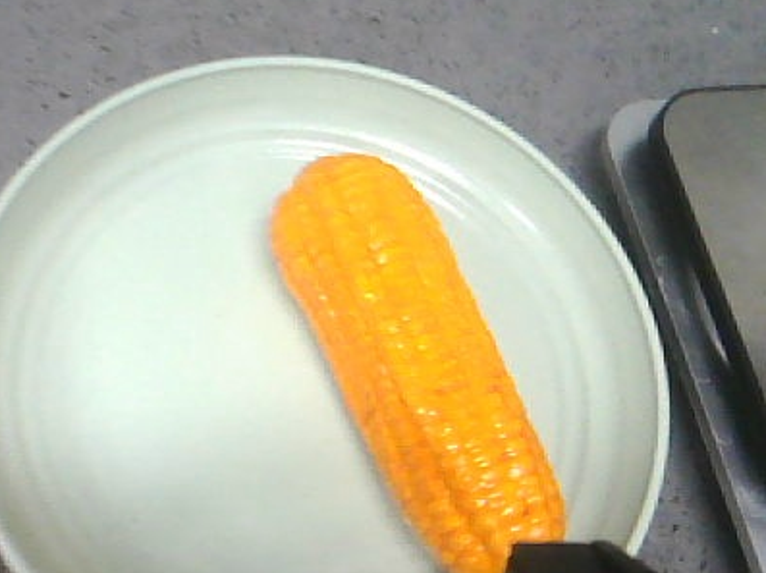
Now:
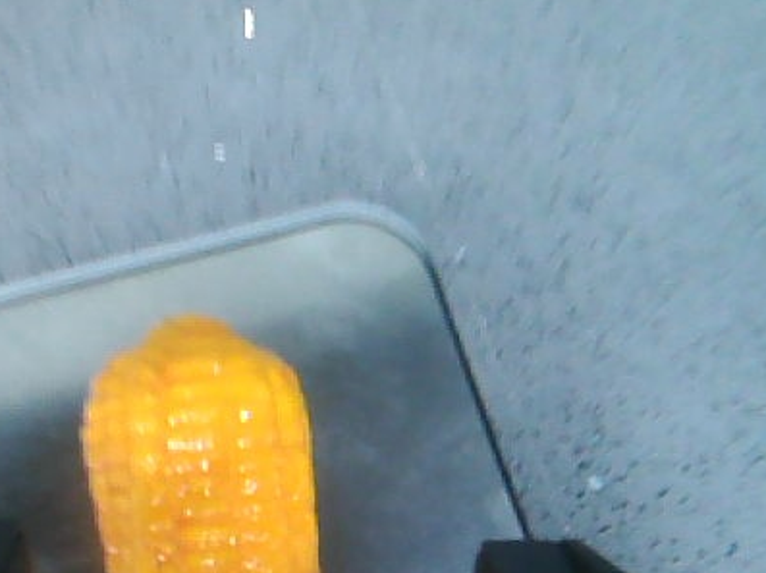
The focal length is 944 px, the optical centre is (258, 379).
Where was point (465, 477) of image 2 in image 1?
out of view
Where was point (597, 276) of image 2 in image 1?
out of view
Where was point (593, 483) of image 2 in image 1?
out of view
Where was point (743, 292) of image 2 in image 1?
out of view
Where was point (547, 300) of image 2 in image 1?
out of view
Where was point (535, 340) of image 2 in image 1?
out of view
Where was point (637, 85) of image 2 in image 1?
out of view
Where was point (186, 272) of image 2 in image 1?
out of view
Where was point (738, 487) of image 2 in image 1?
out of view
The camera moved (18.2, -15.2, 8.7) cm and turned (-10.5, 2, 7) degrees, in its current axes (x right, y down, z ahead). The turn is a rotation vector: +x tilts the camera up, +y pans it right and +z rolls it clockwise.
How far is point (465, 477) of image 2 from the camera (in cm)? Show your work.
In image 1: out of view, so can't triangulate
Estimated depth ≈ 20.6 cm
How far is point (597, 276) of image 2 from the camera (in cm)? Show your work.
In image 1: out of view, so can't triangulate
Estimated depth ≈ 26.3 cm
